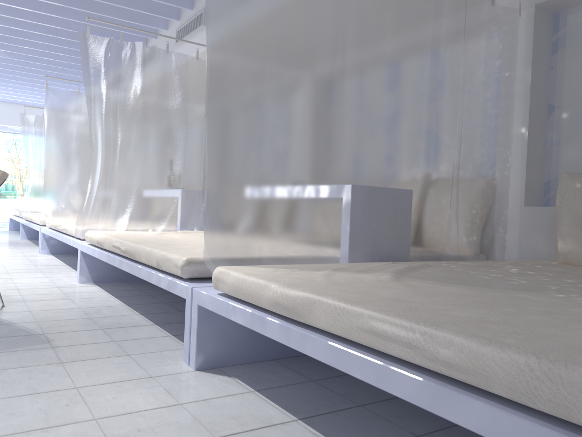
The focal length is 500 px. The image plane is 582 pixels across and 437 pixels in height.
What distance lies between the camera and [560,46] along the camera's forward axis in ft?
9.91

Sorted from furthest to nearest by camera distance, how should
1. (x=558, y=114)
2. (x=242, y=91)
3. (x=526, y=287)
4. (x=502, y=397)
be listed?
(x=558, y=114) > (x=242, y=91) > (x=526, y=287) > (x=502, y=397)

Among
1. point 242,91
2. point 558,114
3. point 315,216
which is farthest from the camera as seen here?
point 558,114

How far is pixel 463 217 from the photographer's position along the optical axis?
9.16ft

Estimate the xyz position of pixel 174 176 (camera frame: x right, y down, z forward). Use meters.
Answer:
(-0.95, -0.34, 4.14)

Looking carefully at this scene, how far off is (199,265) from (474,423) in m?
1.39

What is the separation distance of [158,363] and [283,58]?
4.35ft

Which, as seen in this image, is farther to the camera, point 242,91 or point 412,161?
point 412,161

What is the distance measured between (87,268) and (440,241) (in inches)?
101

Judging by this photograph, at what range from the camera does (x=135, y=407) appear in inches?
59.5

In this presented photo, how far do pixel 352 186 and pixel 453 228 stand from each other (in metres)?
0.73

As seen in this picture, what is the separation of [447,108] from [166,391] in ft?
6.49

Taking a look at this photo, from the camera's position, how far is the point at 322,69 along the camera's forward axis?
2217mm

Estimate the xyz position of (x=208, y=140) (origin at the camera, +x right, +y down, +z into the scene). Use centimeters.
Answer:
(-32, -30, 194)

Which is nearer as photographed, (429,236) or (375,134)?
(375,134)

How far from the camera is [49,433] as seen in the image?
1315mm

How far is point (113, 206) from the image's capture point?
391 centimetres

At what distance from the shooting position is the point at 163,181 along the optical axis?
162 inches

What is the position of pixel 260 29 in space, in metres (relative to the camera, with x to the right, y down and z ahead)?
(-0.12, -0.76, 2.04)

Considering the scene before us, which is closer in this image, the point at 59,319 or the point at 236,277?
the point at 236,277

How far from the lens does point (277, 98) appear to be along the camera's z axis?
2093 millimetres

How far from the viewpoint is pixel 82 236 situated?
3829 millimetres

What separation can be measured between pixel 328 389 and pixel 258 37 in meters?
1.37
